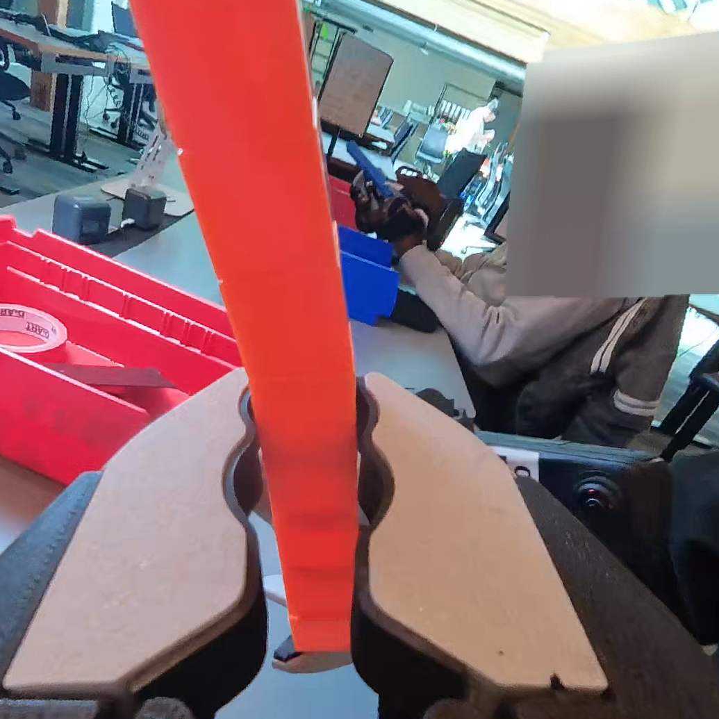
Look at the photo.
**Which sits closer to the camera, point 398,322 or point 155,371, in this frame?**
point 155,371

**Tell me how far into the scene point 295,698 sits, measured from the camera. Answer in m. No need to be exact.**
around 0.32 m

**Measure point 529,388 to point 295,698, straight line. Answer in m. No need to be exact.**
around 0.95 m

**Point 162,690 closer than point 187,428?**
yes

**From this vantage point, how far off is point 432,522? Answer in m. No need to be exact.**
around 0.08 m

